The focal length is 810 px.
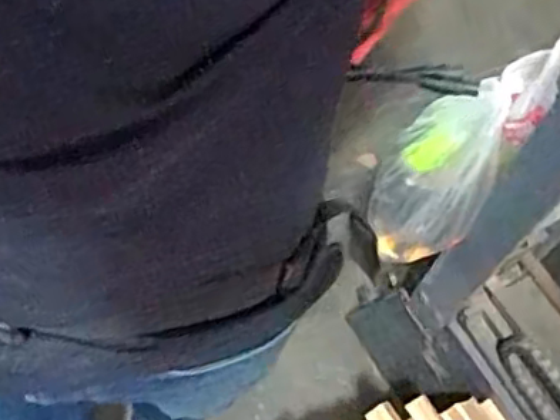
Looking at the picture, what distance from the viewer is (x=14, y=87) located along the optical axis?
0.935 ft

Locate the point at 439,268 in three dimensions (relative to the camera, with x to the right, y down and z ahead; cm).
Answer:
(18.4, 6.8, 96.1)

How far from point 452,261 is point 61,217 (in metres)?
0.692

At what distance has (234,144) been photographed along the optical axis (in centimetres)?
34.0

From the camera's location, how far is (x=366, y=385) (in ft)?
4.398

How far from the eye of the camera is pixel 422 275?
3.288ft

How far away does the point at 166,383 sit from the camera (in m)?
0.517

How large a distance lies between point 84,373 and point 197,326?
0.228ft

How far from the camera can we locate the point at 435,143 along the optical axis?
80.2 cm

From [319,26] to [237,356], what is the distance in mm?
266

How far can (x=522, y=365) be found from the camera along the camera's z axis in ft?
3.053

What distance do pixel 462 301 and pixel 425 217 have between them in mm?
166

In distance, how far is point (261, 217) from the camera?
39.6 cm

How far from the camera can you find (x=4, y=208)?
30.2cm

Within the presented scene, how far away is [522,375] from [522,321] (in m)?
0.060

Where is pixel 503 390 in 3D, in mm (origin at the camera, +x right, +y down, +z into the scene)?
(258, 210, 969)

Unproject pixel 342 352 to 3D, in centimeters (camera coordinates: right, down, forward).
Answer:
(10.2, 23.7, 136.8)
